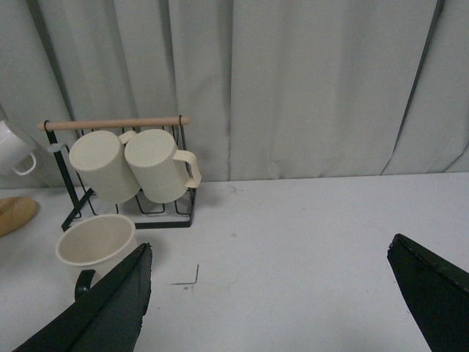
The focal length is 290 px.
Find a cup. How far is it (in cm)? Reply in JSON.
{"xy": [155, 160], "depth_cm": 40.9}
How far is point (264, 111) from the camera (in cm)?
53.6
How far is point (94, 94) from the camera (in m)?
0.497
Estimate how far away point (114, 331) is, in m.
0.074
